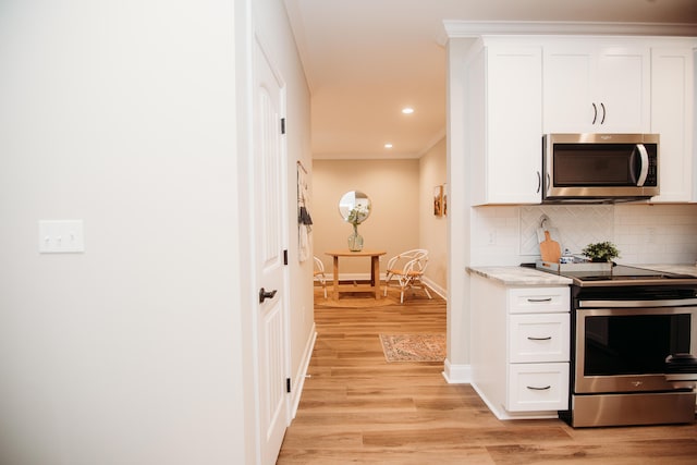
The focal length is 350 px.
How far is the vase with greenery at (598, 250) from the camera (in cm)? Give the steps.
Opposite edges: (582, 254), (618, 249)
Real size ≈ 26.7 cm
Apparent size = √((618 − 582)² + (254 − 249)²) = 36 px
Depth = focal length × real size ÷ apparent size = 350 × 26.7 ÷ 36 = 259.6 cm
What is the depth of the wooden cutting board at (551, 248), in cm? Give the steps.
Opposite edges: (548, 230), (548, 263)
Real size ≈ 25.5 cm
Apparent size = 263 − 230 = 33 px
Depth = focal length × real size ÷ apparent size = 350 × 25.5 ÷ 33 = 270.5 cm
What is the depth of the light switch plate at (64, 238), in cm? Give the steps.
Opposite edges: (38, 236), (84, 236)
Real size ≈ 17.4 cm
Apparent size = 84 − 38 = 46 px
Depth = focal length × real size ÷ apparent size = 350 × 17.4 ÷ 46 = 132.4 cm
